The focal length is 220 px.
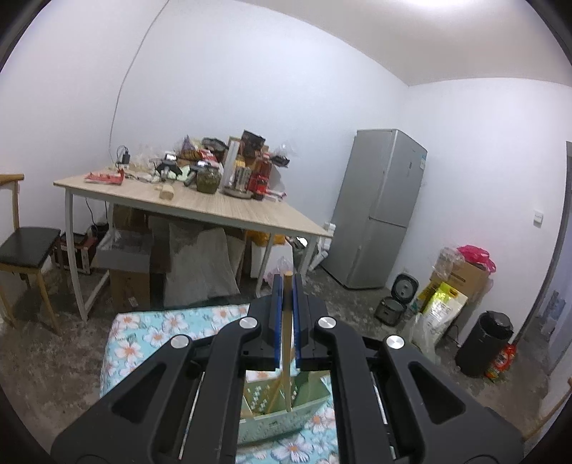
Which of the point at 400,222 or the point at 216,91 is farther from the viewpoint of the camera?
the point at 400,222

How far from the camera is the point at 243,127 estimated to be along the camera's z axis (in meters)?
1.891

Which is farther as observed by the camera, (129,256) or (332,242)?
(332,242)

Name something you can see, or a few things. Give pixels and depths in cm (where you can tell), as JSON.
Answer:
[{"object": "green utensil holder", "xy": [282, 414], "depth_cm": 21.1}, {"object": "black chair", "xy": [28, 243]}, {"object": "floral tablecloth", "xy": [142, 342], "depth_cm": 36.4}, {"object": "cluttered wooden table", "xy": [222, 211], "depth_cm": 81.0}, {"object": "wooden chopstick", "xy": [286, 342]}, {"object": "grey refrigerator", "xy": [382, 211], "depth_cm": 192.7}]

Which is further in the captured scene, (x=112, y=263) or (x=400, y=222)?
(x=400, y=222)

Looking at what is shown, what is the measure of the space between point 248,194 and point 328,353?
1.179 metres

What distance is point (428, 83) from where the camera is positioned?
6.674 ft

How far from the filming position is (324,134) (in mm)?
2185

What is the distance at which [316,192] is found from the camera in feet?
7.760

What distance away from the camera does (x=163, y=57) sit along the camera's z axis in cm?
138.6

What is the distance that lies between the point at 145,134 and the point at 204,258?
4.414 ft

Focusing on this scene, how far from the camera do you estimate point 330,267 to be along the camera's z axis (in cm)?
233.9

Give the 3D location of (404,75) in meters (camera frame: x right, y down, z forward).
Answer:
(1.623, -2.109, 2.190)

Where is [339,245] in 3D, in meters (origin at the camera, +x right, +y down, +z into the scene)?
(0.552, 0.188, 2.287)

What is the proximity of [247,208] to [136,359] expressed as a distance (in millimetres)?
757

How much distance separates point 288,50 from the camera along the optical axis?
176.6 centimetres

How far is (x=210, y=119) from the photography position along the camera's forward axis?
1762 mm

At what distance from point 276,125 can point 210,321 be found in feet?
6.348
